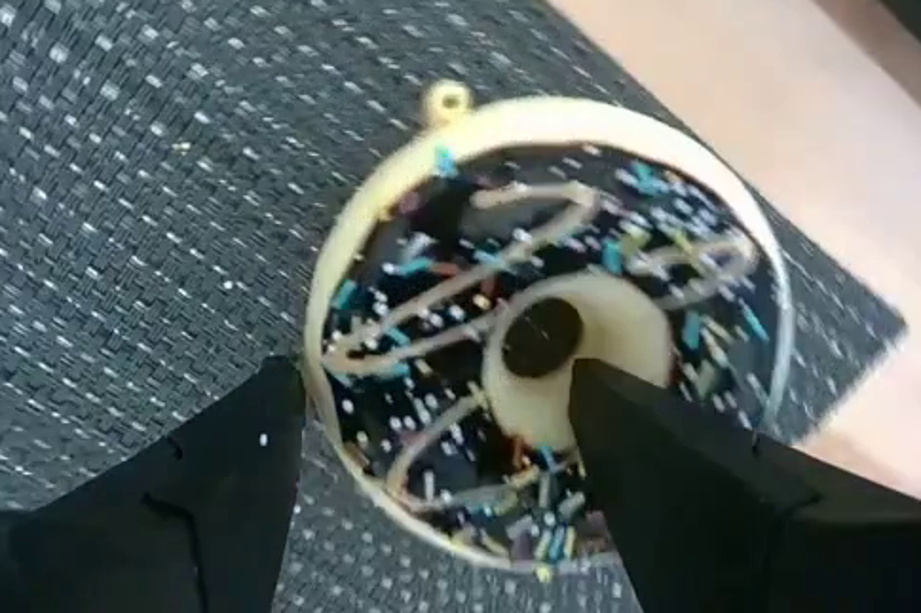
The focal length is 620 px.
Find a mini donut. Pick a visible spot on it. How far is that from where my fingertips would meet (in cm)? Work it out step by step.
Where the fingertips would meet: at (445, 386), depth ≈ 10.9 cm
Mini donut: at (551, 240), depth ≈ 9.0 cm
Forward = object depth − fingertip depth = 9.0 − 10.9 = -1.9 cm
Right of the fingertips ≈ 1.4 cm
Down from the fingertips ≈ -2.4 cm
Straight-line distance = √(forward² + right² + down²) = √((-1.9)² + 1.4² + (-2.4)²) = 3.4 cm
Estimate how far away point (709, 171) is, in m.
0.092
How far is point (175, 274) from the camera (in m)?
0.117
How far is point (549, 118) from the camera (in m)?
0.087
